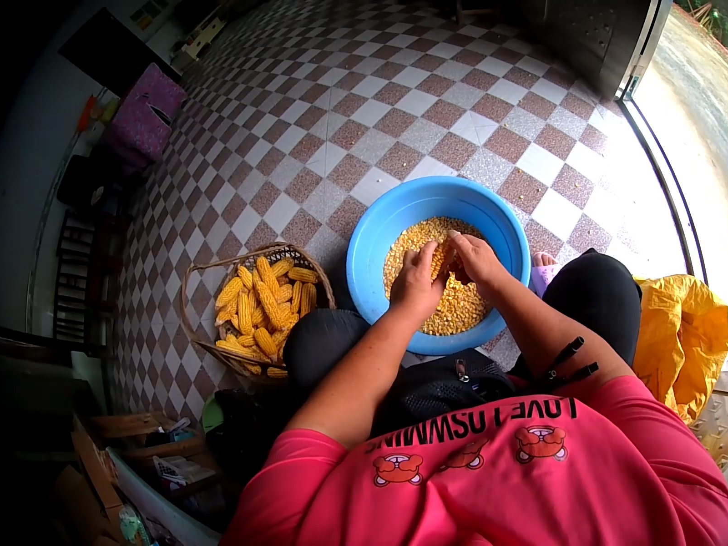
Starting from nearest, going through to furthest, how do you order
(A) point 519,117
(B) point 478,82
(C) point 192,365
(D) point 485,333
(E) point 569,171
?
(D) point 485,333 → (E) point 569,171 → (A) point 519,117 → (B) point 478,82 → (C) point 192,365

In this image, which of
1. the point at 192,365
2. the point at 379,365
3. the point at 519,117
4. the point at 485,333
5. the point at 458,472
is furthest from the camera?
the point at 192,365

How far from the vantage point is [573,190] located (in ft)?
2.282

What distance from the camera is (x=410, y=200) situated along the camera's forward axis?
718 millimetres

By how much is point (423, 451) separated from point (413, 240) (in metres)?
0.670

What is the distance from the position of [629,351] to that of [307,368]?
0.464 meters

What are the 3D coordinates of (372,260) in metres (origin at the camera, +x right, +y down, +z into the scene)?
(0.024, -0.035, 0.795)

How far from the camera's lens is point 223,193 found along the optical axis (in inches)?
48.64

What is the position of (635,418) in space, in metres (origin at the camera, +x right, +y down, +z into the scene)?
(0.222, 0.123, 0.123)

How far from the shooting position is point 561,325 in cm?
27.6

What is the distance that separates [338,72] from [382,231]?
1.027 meters

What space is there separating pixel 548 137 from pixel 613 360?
0.889 meters

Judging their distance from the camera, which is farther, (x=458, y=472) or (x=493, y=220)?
(x=493, y=220)

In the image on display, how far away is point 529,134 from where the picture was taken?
2.554 ft

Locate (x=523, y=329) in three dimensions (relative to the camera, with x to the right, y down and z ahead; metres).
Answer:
(0.205, 0.073, 0.313)

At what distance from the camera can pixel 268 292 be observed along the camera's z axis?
0.841 meters

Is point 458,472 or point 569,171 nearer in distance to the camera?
point 458,472

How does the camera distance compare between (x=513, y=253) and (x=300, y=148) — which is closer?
(x=513, y=253)

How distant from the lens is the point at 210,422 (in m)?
0.639

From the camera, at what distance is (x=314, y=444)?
25.4cm

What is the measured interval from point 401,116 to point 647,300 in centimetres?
102.9

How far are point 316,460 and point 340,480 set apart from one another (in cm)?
4.8

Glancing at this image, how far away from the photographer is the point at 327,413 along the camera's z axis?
12.02 inches
